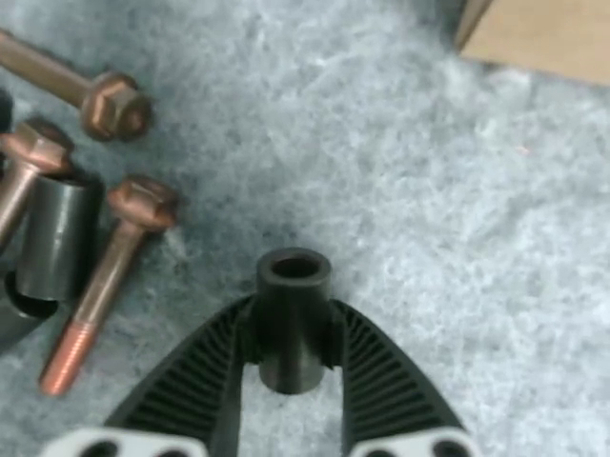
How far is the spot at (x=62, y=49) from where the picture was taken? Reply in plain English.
The camera is separated from the spot at (x=62, y=49) by 129 mm.
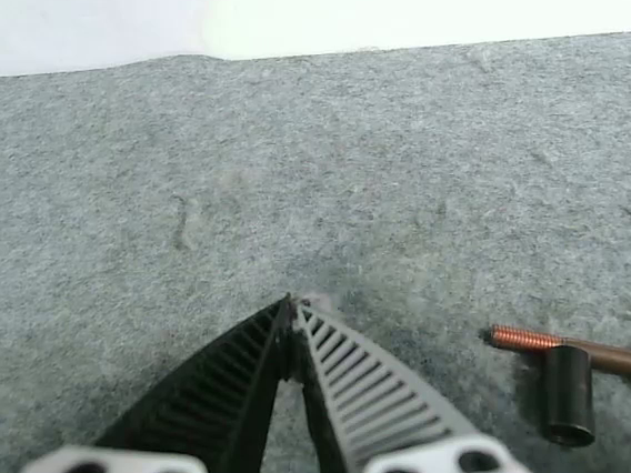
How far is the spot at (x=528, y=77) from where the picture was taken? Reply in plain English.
The camera is separated from the spot at (x=528, y=77) by 365 mm.
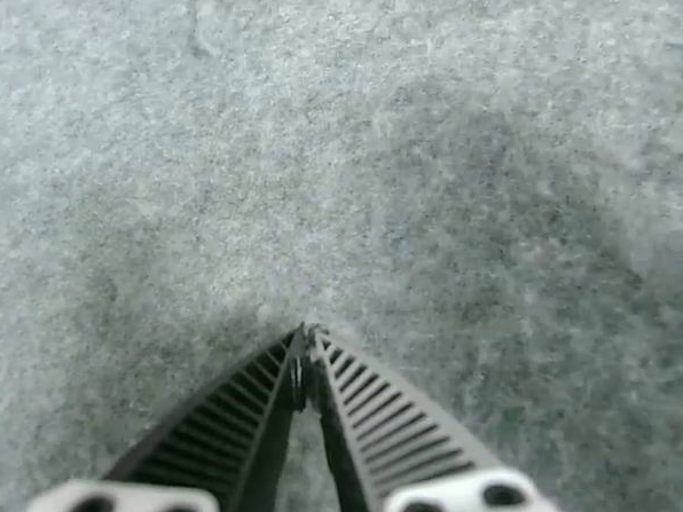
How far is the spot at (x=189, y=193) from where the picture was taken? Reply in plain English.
The camera is separated from the spot at (x=189, y=193) by 192 mm.
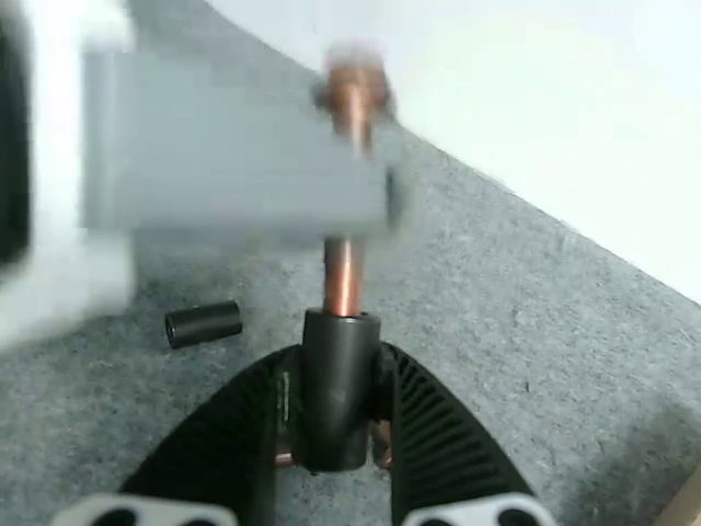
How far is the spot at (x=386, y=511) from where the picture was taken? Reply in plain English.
The camera is separated from the spot at (x=386, y=511) by 204 mm.
